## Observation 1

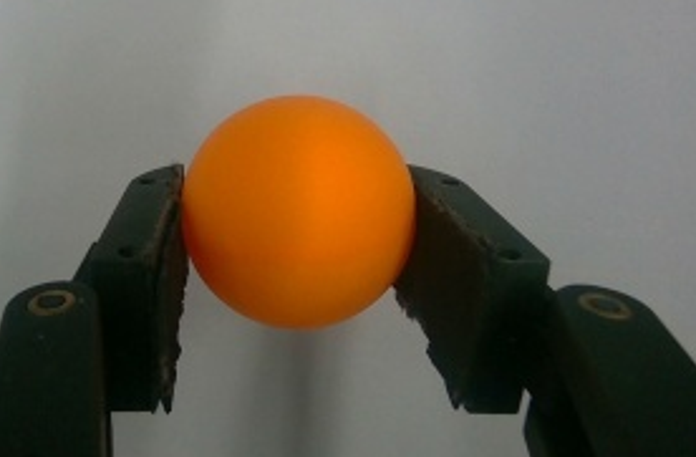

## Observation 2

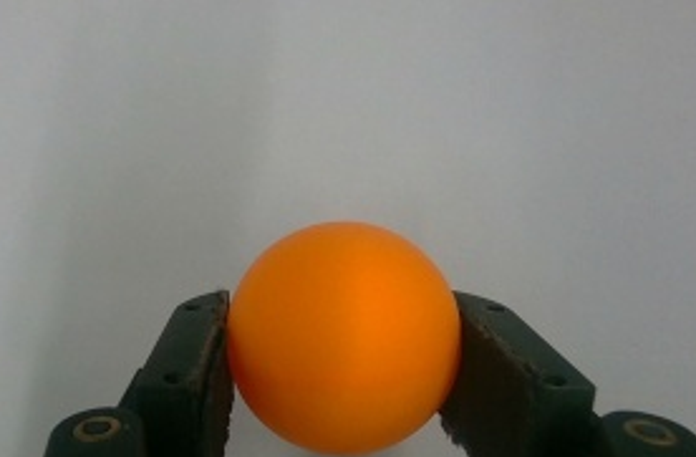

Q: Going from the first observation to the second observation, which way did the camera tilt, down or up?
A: up
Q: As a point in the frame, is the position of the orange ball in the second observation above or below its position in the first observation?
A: below
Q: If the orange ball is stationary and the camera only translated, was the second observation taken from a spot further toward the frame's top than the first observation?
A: yes
